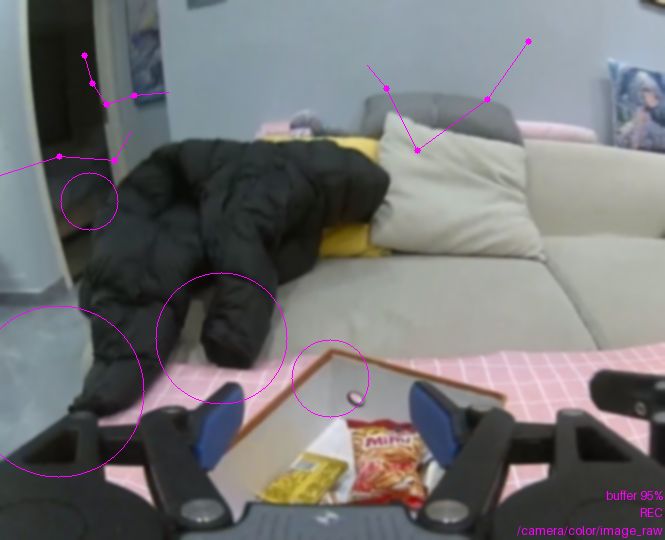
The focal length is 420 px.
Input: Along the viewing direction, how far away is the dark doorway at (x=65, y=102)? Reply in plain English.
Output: It's about 2.667 m away.
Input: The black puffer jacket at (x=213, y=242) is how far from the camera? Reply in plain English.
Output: 0.742 m.
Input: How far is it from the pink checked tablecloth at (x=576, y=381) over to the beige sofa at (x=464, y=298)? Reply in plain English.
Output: I get 0.301 m.
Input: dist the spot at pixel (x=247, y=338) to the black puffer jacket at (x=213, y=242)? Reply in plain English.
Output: ~0.204 m
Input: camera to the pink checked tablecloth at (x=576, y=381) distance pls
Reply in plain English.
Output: Around 0.541 m.
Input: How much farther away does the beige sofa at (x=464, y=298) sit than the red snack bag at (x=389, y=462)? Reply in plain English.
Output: The beige sofa at (x=464, y=298) sits 0.448 m further back.
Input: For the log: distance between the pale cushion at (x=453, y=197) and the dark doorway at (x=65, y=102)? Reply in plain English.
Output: 3.205 m
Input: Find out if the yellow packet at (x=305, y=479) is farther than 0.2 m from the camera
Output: yep
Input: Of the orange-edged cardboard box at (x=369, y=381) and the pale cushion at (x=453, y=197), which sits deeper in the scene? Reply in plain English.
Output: The more distant is the pale cushion.
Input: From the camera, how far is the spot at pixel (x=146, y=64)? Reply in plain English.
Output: 2.285 m, roughly.
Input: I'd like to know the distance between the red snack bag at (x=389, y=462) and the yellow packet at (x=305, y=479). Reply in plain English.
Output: My estimate is 0.114 m.
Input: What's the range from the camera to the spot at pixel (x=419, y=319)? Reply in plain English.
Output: Roughly 0.744 m from the viewpoint.
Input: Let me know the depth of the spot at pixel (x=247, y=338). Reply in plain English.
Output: Its depth is about 0.647 m.
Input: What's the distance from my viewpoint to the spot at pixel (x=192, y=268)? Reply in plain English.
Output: That's 0.712 m.
